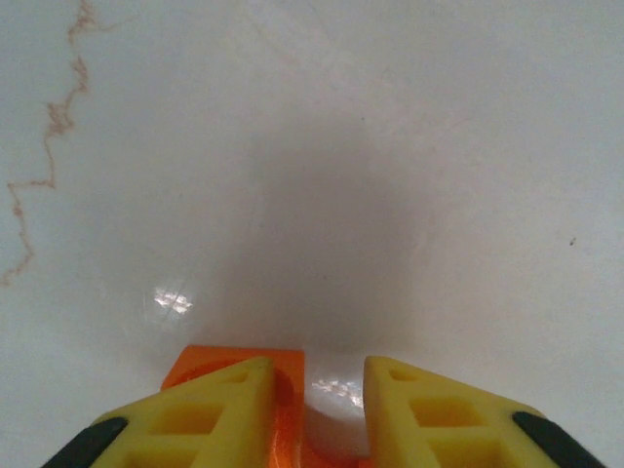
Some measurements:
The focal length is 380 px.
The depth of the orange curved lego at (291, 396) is 9.1cm.
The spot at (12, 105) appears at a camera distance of 8.8cm.
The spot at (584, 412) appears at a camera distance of 10.6cm.
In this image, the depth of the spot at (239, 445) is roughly 5.9cm.
